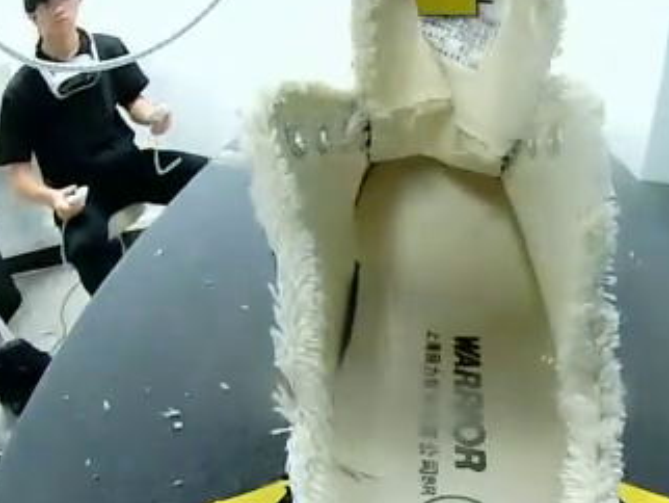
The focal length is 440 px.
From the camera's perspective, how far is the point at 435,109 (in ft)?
0.453

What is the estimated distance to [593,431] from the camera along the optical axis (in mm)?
71

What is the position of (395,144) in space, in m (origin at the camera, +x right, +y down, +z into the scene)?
(0.019, -0.037, 0.148)

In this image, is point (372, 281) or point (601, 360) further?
point (372, 281)

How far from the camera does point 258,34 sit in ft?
4.713

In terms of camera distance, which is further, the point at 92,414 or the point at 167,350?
the point at 167,350

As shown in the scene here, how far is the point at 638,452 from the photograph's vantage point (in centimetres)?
10.8

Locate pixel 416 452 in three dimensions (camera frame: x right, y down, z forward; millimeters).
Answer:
(19, 49, 99)

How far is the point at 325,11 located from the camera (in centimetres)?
135.8

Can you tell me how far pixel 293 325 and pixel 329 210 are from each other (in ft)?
0.141

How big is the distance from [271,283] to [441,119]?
119mm

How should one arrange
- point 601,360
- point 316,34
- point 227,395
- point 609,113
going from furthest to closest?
point 316,34 > point 609,113 > point 227,395 > point 601,360

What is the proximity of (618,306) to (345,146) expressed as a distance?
0.468 feet

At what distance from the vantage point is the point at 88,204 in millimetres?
1063

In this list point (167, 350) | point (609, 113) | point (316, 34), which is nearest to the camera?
point (167, 350)

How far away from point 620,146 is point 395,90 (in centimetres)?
29.3

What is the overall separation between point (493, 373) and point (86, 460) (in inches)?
6.23

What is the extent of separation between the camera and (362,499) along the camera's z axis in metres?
0.090

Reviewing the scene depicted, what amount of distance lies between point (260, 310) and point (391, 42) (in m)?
0.129

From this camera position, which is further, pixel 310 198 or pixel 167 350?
pixel 167 350

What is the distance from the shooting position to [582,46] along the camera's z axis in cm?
37.6

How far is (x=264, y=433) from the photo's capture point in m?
0.143

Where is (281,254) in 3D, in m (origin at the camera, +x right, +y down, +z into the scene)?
(-0.012, 0.000, 0.100)
